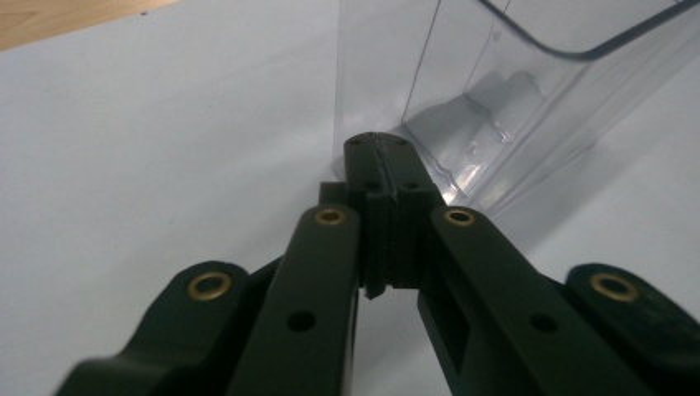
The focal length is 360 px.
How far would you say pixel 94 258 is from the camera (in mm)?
130

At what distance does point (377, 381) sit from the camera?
119 millimetres

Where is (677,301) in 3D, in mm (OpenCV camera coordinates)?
(130, 41, 141)

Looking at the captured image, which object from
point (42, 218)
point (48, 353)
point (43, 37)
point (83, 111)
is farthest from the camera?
point (43, 37)

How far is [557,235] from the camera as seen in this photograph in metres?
0.151

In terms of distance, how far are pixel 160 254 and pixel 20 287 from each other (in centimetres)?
4.5

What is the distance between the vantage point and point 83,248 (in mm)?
131

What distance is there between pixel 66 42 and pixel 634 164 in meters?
0.288

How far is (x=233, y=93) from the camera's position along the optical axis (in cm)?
17.4

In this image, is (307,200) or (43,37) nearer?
(307,200)

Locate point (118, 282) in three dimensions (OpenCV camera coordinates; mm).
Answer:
(-82, 30, 126)

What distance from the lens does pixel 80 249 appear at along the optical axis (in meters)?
0.131

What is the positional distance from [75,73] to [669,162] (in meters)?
0.291

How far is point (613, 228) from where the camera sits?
154mm

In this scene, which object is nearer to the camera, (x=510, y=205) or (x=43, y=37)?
(x=510, y=205)

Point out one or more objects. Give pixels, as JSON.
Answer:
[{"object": "box", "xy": [463, 91]}]

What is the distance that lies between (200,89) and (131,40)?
5.2 centimetres

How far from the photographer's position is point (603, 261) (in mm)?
147
